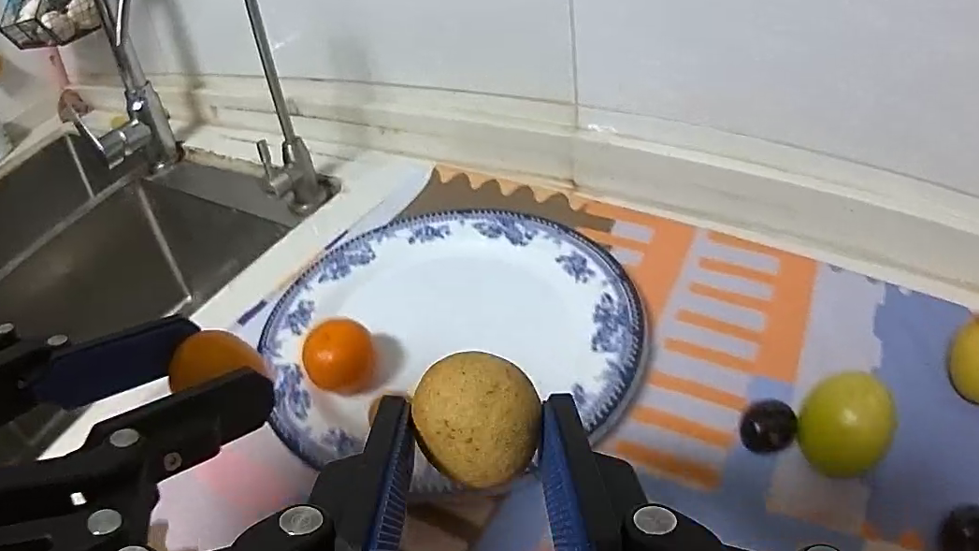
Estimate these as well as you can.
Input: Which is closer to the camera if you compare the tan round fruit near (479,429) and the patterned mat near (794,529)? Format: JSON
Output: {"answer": "tan round fruit"}
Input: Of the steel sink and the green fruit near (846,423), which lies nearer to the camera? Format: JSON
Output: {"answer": "green fruit"}
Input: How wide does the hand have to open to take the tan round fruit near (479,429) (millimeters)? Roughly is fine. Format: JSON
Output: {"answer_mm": 25}
